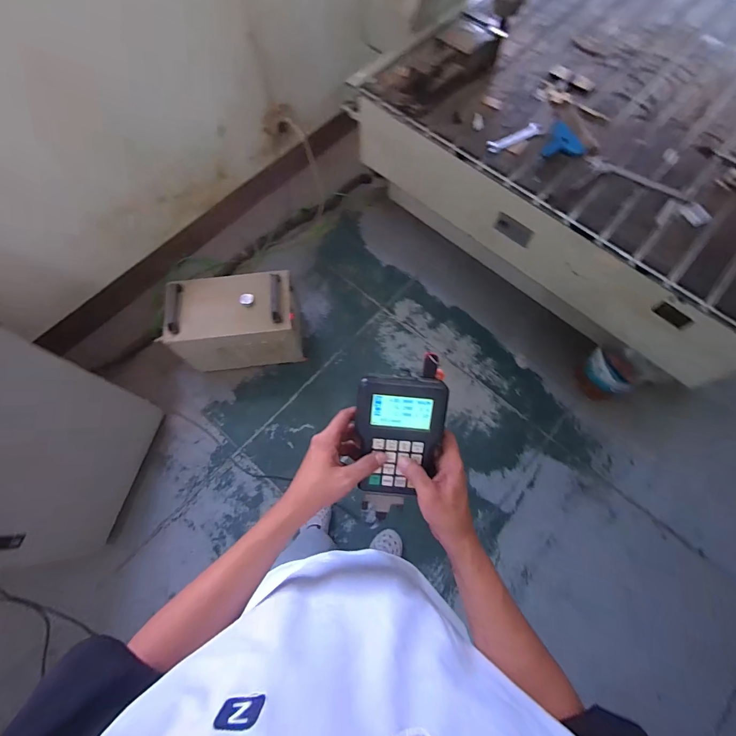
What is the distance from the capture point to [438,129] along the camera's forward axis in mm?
1173

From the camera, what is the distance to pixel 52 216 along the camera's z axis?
4.772 ft

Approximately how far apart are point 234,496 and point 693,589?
1.793m

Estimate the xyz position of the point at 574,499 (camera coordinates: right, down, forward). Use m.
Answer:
(0.813, 0.520, 1.474)

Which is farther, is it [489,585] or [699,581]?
[699,581]

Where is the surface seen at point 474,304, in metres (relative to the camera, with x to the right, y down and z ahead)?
(0.530, -0.315, 1.859)

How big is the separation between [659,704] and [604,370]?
121.7 centimetres

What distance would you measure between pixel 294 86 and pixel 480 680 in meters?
2.068

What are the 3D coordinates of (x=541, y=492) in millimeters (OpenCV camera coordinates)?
(690, 496, 1486)

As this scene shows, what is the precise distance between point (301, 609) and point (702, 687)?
1.839 meters

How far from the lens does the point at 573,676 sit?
1.412m

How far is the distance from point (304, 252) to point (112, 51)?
953 mm

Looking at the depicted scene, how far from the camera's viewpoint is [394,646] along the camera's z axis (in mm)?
326

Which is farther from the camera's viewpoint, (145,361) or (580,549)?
(145,361)

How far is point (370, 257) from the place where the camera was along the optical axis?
1.935m

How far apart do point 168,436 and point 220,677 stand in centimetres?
149.8

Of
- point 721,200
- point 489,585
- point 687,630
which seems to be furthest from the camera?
point 687,630

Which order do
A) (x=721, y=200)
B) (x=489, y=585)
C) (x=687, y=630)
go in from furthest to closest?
(x=687, y=630), (x=721, y=200), (x=489, y=585)

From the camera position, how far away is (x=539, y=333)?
170.8 cm

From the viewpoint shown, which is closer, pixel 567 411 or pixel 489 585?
pixel 489 585

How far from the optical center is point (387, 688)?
0.274 m

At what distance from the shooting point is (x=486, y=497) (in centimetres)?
146.8

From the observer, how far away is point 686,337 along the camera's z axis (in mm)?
1027
